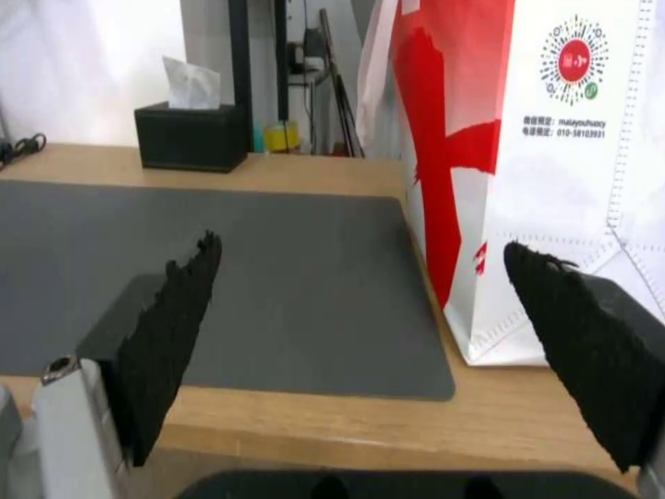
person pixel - Not in frame.
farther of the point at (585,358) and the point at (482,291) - The point at (482,291).
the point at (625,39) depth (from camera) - 9.1 in.
